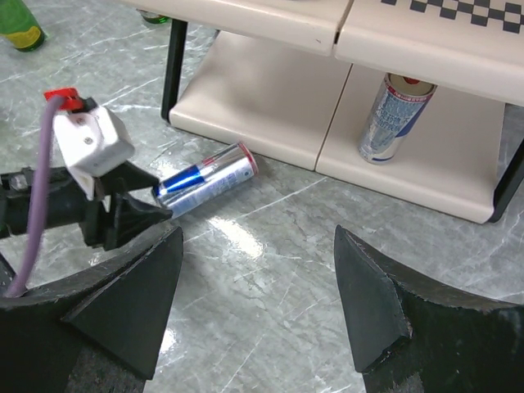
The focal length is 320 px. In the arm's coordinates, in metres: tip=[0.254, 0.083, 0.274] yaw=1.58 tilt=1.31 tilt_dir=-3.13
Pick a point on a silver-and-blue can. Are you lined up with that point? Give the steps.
Silver-and-blue can: at (403, 97)
Where the gripper would land if it went straight down: (273, 301)
Offset right in the picture ≈ 0.135 m
Offset up in the picture ≈ 0.178 m
Picture right, in the arm's axes = (cos(yaw), sin(yaw)) = (cos(1.58), sin(1.58)) = (-0.009, 1.000)
Picture up, in the arm's axes = (-sin(yaw), cos(yaw)) = (-1.000, -0.009)
Move = offset right × picture right + offset up × picture up = 0.135 × (-0.009, 1.000) + 0.178 × (-1.000, -0.009) = (-0.179, 0.133) m
Goal = tip + move = (0.254, 0.083) + (-0.179, 0.133) = (0.075, 0.216) m
Length of the move = √((-0.179)² + 0.133²) = 0.223 m
Lined up (within 0.02 m)? 0.223 ≥ 0.02, so no
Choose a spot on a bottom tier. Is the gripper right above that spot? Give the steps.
Bottom tier: at (284, 100)
Where the gripper would land if it went straight down: (273, 301)
Offset right in the picture ≈ 0.018 m
Offset up in the picture ≈ 0.285 m
Picture right, in the arm's axes = (cos(yaw), sin(yaw)) = (cos(1.58), sin(1.58)) = (-0.009, 1.000)
Picture up, in the arm's axes = (-sin(yaw), cos(yaw)) = (-1.000, -0.009)
Move = offset right × picture right + offset up × picture up = 0.018 × (-0.009, 1.000) + 0.285 × (-1.000, -0.009) = (-0.285, 0.015) m
Goal = tip + move = (0.254, 0.083) + (-0.285, 0.015) = (-0.031, 0.098) m
Length of the move = √((-0.285)² + 0.015²) = 0.285 m
Lined up (within 0.02 m)? 0.285 ≥ 0.02, so no
